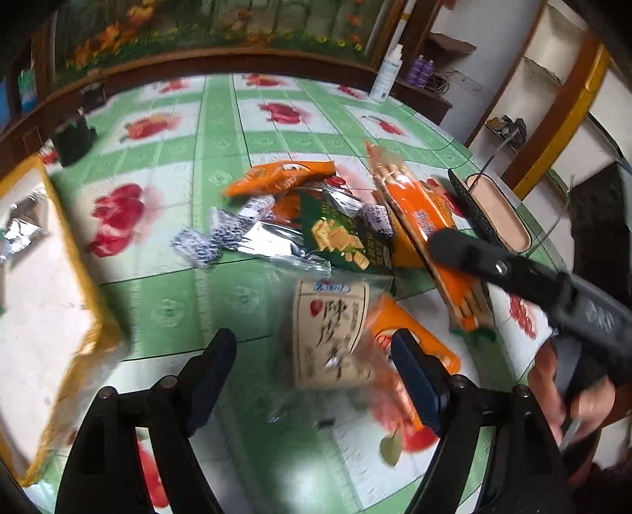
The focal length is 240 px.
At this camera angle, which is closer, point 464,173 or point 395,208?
point 395,208

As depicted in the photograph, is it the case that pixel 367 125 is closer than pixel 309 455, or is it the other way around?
pixel 309 455

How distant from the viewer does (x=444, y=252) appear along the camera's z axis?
10.9 cm

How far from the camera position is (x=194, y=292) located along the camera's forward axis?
14.9 cm

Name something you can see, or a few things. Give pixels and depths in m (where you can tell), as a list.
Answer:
- yellow tray [90,308]
- beige snack bag [328,335]: 0.134 m
- tablecloth [221,129]: 0.263 m

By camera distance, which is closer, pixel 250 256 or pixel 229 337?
pixel 229 337

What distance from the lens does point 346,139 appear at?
31.8cm

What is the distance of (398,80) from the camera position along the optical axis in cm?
104.4

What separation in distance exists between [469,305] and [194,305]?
167 mm

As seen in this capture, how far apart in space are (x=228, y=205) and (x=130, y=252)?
0.305 feet

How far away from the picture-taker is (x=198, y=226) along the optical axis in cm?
17.8

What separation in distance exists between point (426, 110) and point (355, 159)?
1426 millimetres

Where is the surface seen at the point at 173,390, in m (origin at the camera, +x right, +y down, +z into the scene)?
(-0.047, 0.042, 0.064)

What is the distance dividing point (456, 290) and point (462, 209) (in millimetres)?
252

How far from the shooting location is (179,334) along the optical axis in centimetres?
13.2

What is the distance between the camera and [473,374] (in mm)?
164

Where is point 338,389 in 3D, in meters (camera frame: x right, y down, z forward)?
(0.015, 0.078, 0.138)

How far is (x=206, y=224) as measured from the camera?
18.1cm
